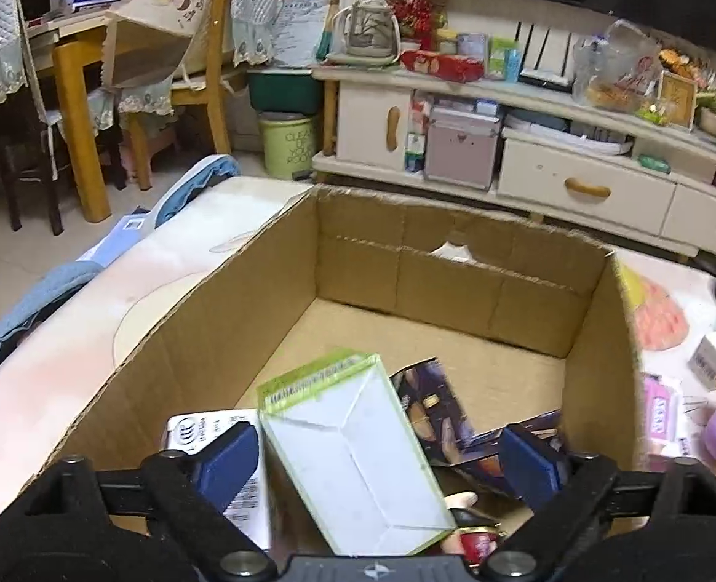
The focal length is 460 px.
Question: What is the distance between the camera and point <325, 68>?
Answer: 134 cm

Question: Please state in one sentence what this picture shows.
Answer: The picture shows a gripper positioned over an open cardboard box that holds several small packages, with a furnished room in the background.

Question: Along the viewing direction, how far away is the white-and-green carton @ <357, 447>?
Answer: 13 cm

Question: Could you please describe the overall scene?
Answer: An open cardboard box containing a white-and-green carton, a white printed box and dark patterned packaging rests on a light-coloured patterned surface, with gripper fingers visible in the foreground. Behind it stands a long white cabinet with wooden handles, its top and shelves filled with assorted household items. A wooden table and chair, along with a green bin, can be seen towards the upper left.

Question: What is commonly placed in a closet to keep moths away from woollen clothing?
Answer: Mothballs or cedar wood.

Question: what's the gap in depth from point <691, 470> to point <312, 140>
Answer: 150 cm

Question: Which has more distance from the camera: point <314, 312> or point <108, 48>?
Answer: point <108, 48>

